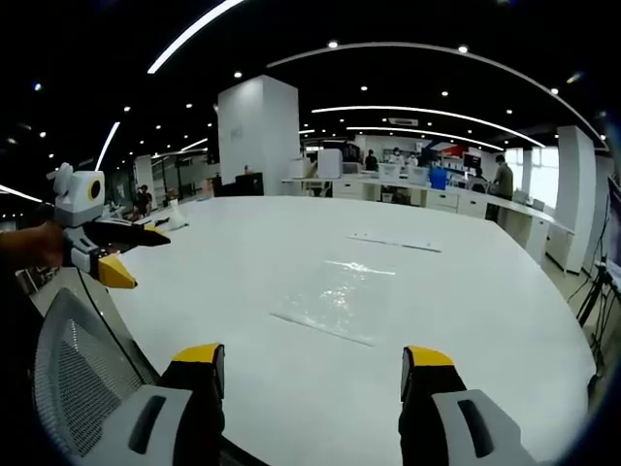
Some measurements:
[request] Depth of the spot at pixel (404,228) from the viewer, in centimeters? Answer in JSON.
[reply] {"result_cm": 70.2}
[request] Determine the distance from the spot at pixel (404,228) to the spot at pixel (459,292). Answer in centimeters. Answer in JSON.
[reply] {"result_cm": 40.1}
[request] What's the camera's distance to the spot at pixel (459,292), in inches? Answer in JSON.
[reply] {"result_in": 13.2}
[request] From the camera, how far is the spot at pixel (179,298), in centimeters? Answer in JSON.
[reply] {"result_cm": 34.8}
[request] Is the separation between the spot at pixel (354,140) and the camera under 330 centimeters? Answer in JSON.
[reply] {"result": false}
